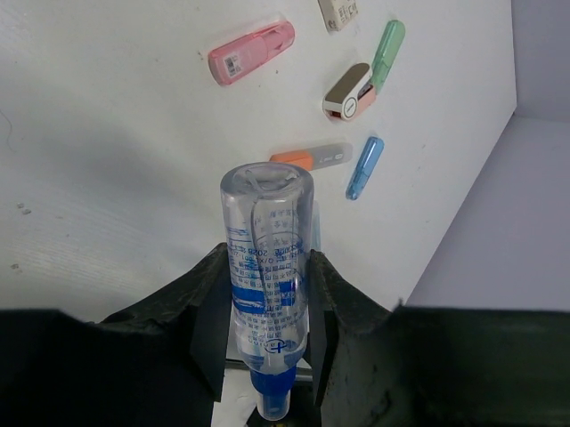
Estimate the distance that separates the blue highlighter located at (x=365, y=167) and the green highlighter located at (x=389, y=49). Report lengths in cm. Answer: 13.8 centimetres
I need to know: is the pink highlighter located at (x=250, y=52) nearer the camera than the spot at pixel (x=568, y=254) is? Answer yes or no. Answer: yes
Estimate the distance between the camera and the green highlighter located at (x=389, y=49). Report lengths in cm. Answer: 39.2 centimetres
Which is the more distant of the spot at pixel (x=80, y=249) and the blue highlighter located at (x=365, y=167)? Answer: the blue highlighter located at (x=365, y=167)
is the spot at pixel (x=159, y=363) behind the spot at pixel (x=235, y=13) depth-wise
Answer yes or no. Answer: no
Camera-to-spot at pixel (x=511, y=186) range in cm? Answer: 77.0 centimetres
